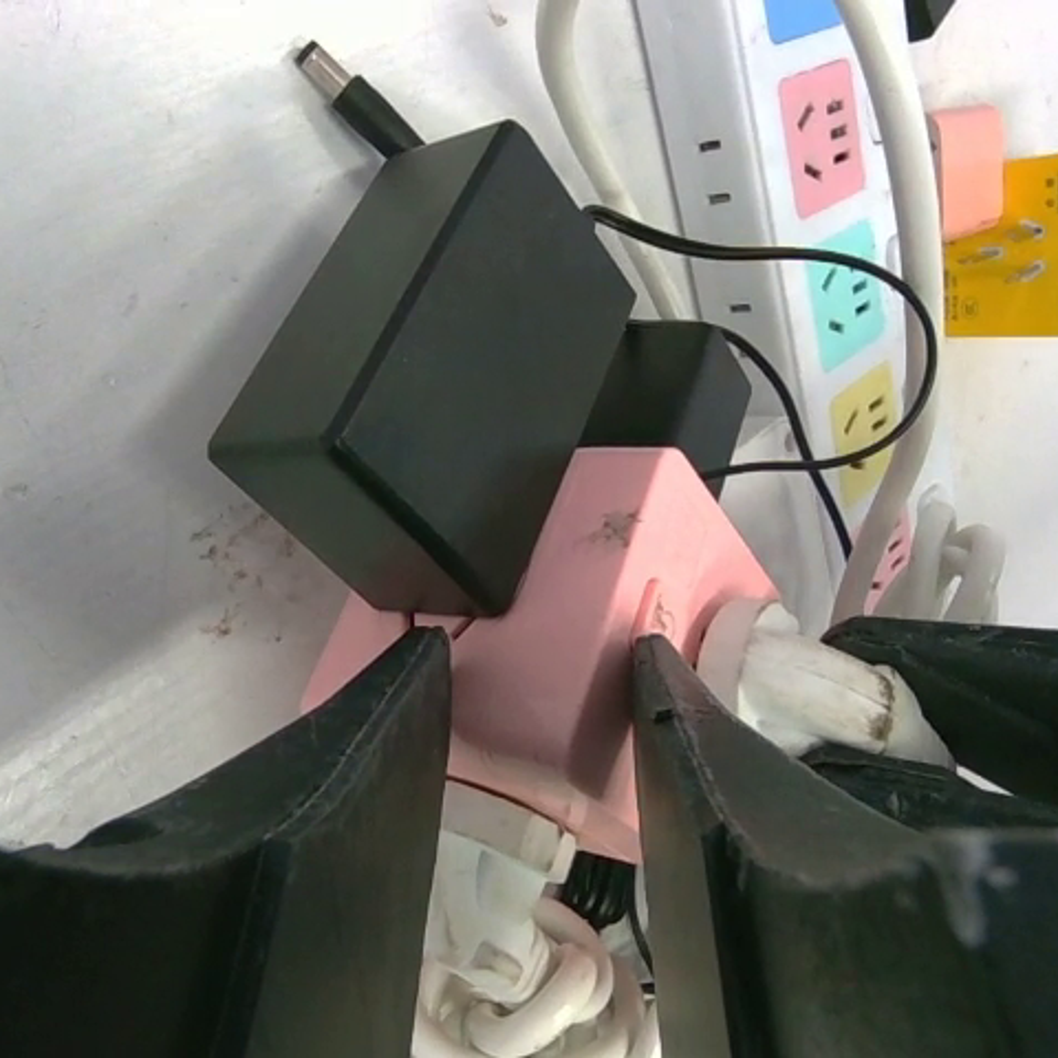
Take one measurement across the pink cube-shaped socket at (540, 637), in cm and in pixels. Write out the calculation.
Real size ≈ 6.0 cm
Opposite edges: (469, 782), (634, 451)
Size in the image = √((634 - 469)² + (782 - 451)²) = 370 px
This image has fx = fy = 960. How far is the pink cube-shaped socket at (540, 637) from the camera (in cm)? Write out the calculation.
Distance from the camera = focal length · real size / size in the image = 960 · 6.0 / 370 = 15.6 cm
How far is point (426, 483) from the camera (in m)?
0.139
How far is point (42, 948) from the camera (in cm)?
4.2
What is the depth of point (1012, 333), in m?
0.339
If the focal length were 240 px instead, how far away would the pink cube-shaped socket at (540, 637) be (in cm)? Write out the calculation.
Distance from the camera = focal length · real size / size in the image = 240 · 6.0 / 370 = 3.9 cm
